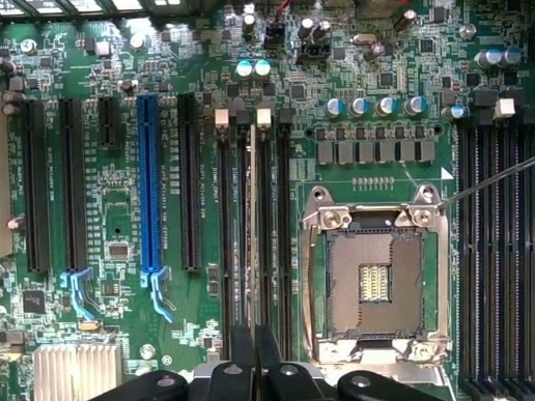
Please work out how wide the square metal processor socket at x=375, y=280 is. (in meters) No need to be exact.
approximately 0.05 meters
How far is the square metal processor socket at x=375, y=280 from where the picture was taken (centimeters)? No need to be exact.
approximately 21 centimeters
